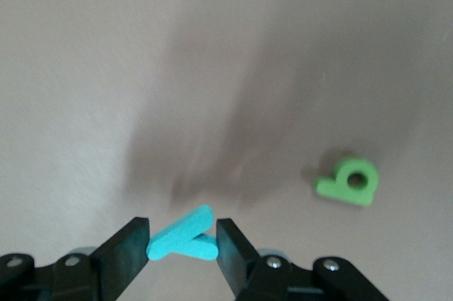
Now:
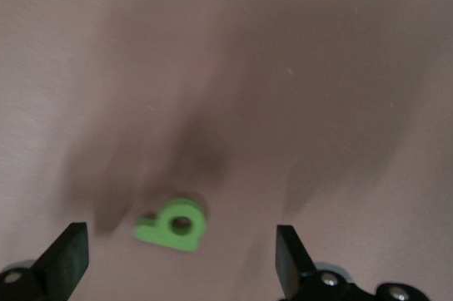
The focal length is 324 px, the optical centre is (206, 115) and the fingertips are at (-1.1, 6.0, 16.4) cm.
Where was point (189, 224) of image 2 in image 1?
[362, 179]
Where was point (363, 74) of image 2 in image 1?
out of view
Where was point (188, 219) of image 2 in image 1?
[361, 174]
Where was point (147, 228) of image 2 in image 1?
[328, 183]
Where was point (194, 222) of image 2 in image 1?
[368, 176]
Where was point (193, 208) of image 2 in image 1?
[366, 163]
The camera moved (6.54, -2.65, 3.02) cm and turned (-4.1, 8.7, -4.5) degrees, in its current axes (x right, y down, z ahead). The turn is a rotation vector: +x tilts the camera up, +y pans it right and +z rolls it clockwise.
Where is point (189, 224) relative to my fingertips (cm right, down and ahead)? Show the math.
Same point in image 1: (362, 179)
Lens distortion: small
Corrected for the turn = (362, 179) rotated by (4.1, -8.7, 4.5) degrees = (300, 162)
Parallax in x = 300 - 189 = 111 px
Pixels from centre = 300 - 206 = 94 px
Depth = (focal length * move right - pixels from centre * move ahead) / parallax = (324 * 6.54 - 94 * 3.02) / 111 = (2118.96 - 283.88) / 111 = 1835.08 / 111 = 16.5 cm
Right of the camera = (x - centre x) * depth / focal length = (189 - 206) * 16.5 / 324 = -0.9 cm
Down from the camera = (y - centre y) * depth / focal length = (224 - 115) * 16.5 / 324 = 5.6 cm
Offset = (right, down, depth) - fingertips = (-0.9, 5.6, 16.5) - (-1.1, 6.0, 16.4) = (0.2, -0.4, 0.1) cm
Would closing now pinch that exact spot? yes
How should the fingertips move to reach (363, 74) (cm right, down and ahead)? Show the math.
Same point in image 1: out of view, so can't triangulate
Depth by eye: about 16.4 cm
Right of the camera: about 8.1 cm
Down from the camera: about -2.1 cm
Offset = (right, down, depth) - fingertips = (8.1, -2.1, 16.4) - (-1.1, 6.0, 16.4) = (9.2, -8.1, 0.0) cm
Would closing now pinch that exact spot? no
